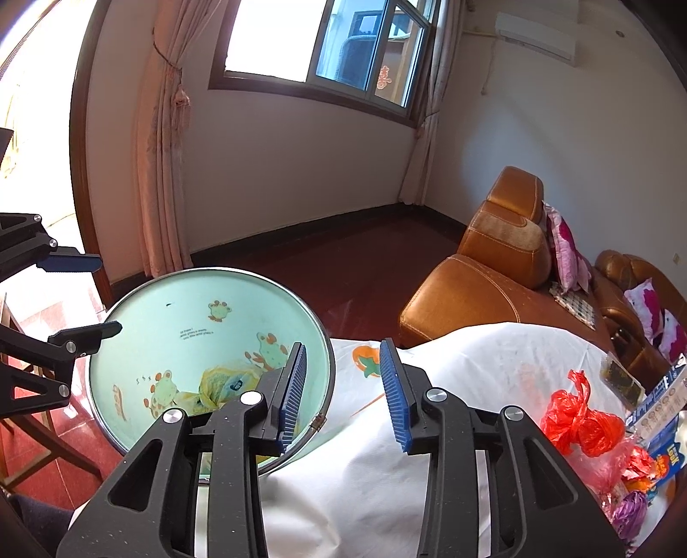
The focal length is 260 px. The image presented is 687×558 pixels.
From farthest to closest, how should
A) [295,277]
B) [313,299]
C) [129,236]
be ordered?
[295,277] > [313,299] > [129,236]

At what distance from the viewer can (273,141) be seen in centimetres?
114.0

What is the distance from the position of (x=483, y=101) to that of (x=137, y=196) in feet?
8.90

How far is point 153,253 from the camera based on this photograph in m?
0.82

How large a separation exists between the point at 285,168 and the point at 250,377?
4.052 feet

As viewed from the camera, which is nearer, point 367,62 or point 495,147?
point 367,62

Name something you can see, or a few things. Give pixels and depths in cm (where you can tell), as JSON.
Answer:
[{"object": "brown leather sofa", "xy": [485, 275], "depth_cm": 87.7}, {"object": "red plastic bag", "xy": [580, 421]}, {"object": "window", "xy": [344, 47]}, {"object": "white cloth", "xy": [386, 486], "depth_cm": 11.2}]

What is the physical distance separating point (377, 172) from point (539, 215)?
1.28 meters

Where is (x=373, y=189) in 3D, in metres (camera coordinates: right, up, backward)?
(0.274, 0.743, -2.046)

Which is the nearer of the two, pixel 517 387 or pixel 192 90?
pixel 517 387

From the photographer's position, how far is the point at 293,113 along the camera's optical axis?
111.9 centimetres

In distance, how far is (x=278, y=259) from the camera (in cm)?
146.8

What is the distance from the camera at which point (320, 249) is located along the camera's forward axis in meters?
1.66

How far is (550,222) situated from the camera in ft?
3.35

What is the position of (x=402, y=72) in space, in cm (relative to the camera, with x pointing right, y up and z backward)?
(52.3, 175.9, -167.2)

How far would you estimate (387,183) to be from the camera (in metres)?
2.15

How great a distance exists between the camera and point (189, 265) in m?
0.97

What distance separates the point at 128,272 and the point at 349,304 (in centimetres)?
103.7
